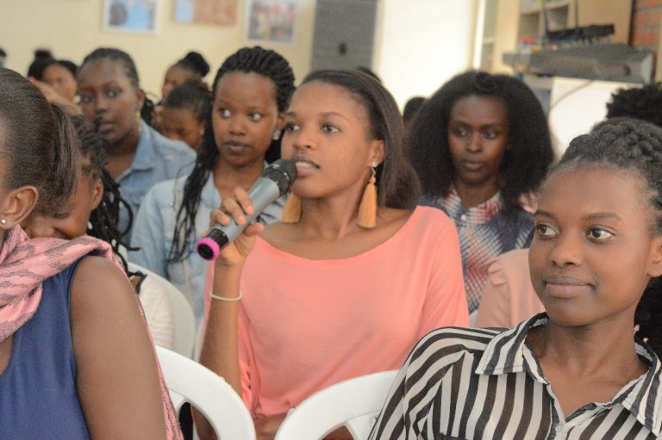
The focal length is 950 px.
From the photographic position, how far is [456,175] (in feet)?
10.1

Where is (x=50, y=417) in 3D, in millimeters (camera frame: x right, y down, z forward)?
(-377, 265, 1277)

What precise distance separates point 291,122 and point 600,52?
2.87 meters

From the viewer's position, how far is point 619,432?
1327 mm

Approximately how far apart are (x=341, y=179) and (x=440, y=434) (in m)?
0.85

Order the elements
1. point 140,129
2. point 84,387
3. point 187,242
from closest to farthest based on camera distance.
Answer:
point 84,387 → point 187,242 → point 140,129

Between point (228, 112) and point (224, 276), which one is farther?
point (228, 112)

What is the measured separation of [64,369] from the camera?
130 cm

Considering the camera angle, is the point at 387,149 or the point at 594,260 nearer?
the point at 594,260

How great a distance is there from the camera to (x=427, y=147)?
10.2 ft

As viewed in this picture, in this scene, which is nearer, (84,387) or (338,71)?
(84,387)

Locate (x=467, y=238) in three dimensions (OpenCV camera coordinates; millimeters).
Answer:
(418, 58, 2904)

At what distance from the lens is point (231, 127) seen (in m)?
2.93

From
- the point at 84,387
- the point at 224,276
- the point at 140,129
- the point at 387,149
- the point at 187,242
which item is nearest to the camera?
the point at 84,387

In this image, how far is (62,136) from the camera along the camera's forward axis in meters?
1.41

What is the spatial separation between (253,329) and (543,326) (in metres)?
0.80

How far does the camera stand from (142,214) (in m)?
2.97

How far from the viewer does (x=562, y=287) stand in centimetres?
135

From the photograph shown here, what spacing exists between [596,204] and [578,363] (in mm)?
245

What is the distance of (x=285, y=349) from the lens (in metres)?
2.07

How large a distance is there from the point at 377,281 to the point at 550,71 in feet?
9.84

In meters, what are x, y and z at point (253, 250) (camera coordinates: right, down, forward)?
(-0.18, 0.07, 2.17)

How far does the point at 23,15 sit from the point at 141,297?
7736 millimetres
